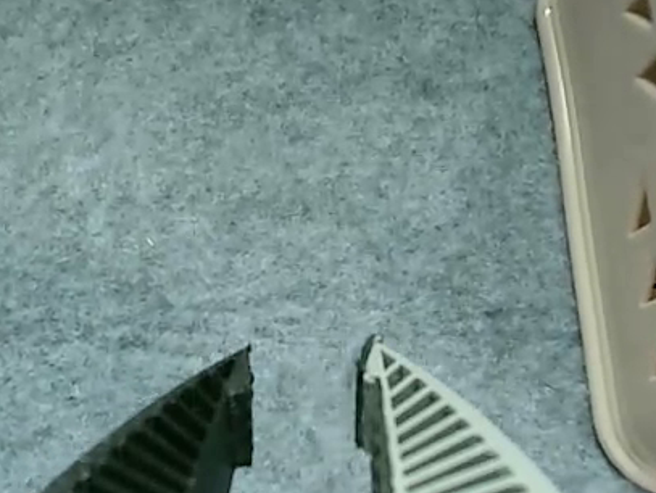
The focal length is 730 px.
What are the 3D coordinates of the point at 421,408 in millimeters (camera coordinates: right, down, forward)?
(14, 24, 109)

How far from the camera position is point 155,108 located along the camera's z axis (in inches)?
7.83

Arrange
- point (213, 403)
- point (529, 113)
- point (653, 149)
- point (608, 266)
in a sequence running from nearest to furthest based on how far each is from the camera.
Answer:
1. point (213, 403)
2. point (653, 149)
3. point (608, 266)
4. point (529, 113)

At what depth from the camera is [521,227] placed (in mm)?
192

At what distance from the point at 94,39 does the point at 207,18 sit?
3.2 centimetres

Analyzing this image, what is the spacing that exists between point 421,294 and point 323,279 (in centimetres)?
2.5

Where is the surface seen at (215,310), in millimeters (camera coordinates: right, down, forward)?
(-29, 16, 184)

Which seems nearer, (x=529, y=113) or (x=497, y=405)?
(x=497, y=405)

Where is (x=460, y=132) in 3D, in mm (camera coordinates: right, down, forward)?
(35, -31, 199)

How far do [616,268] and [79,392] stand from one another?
0.433 ft

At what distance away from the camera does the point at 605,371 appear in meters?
0.176

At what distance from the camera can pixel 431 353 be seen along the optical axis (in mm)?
183

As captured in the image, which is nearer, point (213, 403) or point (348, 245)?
point (213, 403)

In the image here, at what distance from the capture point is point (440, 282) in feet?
0.615

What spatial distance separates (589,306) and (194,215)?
10.2 centimetres

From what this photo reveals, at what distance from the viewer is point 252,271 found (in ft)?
0.614

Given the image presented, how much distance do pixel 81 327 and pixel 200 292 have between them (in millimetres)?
31

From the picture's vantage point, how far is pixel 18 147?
0.195 metres

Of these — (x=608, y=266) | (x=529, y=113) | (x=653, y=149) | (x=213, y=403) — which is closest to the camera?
(x=213, y=403)

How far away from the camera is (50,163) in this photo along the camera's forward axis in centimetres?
19.4

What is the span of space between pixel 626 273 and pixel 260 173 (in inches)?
3.65

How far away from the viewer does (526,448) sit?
0.177 metres

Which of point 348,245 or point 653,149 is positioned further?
point 348,245
